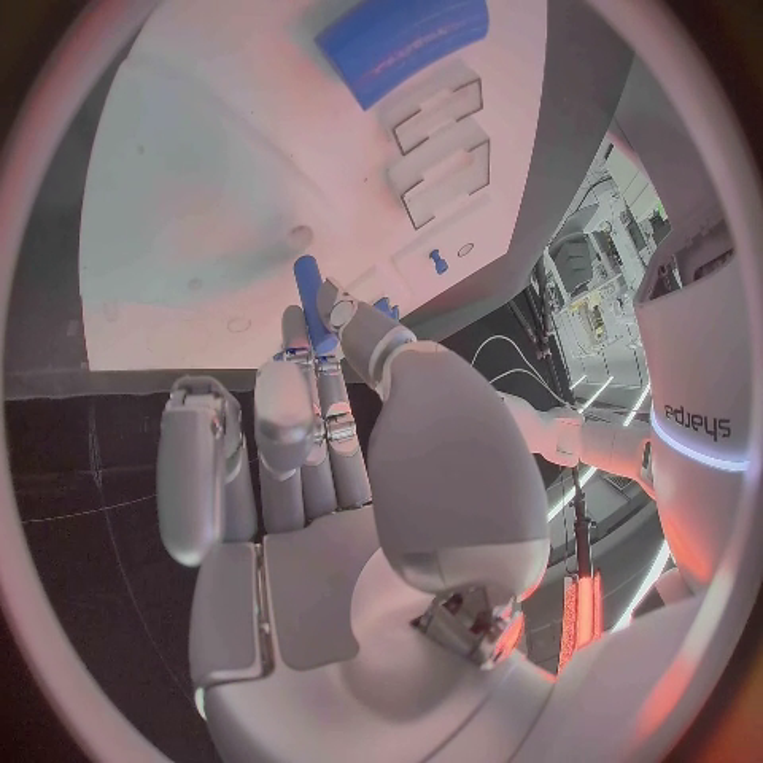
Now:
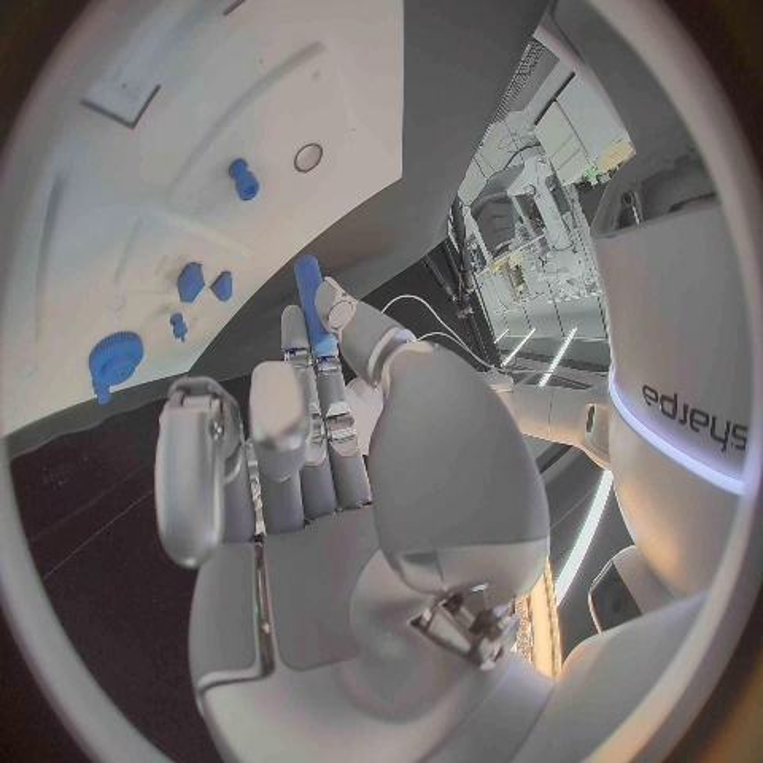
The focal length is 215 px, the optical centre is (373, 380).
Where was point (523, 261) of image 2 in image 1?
[602, 302]
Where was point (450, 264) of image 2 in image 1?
[532, 308]
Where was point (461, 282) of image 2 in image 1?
[541, 325]
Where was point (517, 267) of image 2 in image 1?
[595, 308]
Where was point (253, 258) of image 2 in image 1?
[409, 299]
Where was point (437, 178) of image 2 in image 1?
[528, 247]
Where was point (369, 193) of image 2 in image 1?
[485, 262]
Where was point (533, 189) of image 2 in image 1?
[609, 226]
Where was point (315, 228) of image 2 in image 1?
[449, 283]
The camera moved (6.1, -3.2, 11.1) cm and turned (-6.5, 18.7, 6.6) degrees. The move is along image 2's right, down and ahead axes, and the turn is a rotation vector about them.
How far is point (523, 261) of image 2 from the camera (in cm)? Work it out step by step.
Same point in image 1: (602, 302)
Lens distortion: too large to triangulate
Estimated depth ~ 280.2 cm
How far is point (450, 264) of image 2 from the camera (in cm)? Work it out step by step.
Same point in image 1: (532, 308)
Lens distortion: too large to triangulate
Estimated depth ~ 67.2 cm
